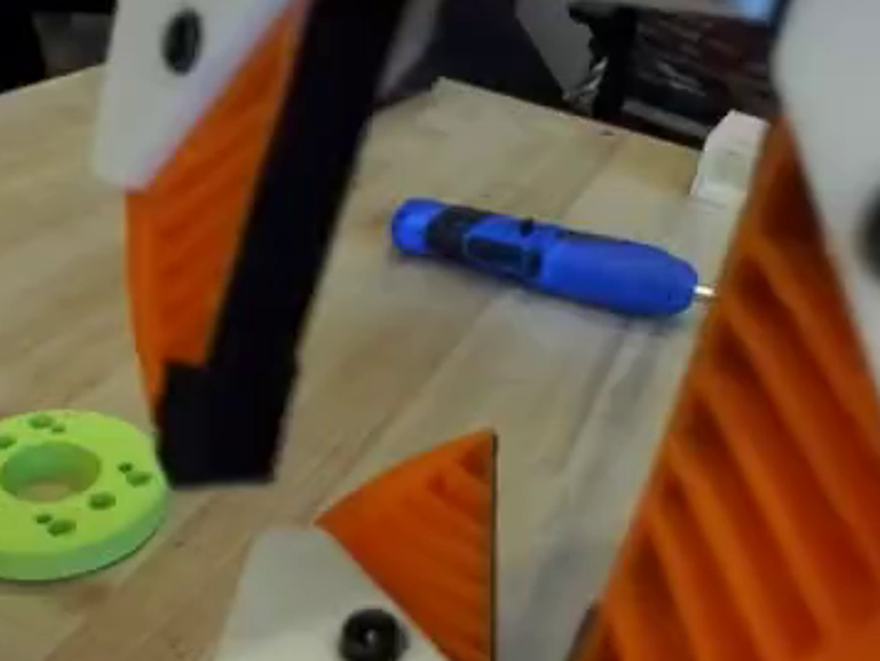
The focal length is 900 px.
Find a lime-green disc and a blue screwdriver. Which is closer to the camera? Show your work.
Lime-green disc: pixel (48, 492), depth ≈ 38.7 cm
Blue screwdriver: pixel (541, 250), depth ≈ 59.4 cm
Comparison: 38.7 < 59.4
Closer: lime-green disc
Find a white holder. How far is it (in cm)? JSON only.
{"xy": [728, 164], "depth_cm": 80.6}
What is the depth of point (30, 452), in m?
0.386
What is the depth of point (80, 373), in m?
0.468
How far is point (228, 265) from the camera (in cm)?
16.6
